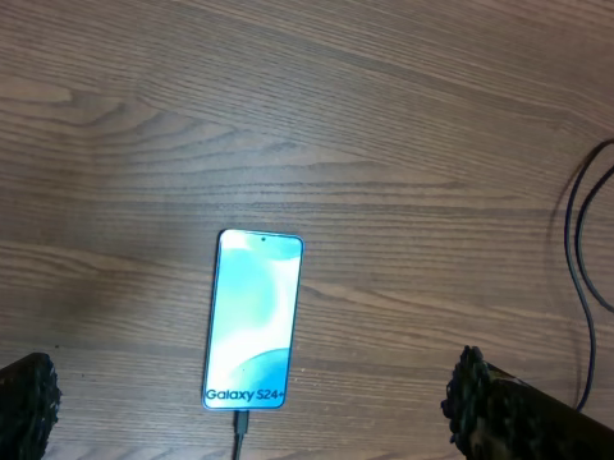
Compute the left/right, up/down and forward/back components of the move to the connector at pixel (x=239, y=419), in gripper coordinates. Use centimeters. left by 1.8 cm, down by 24.4 cm and forward by 18.8 cm
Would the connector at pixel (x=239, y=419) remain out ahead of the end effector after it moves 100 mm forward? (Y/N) Y
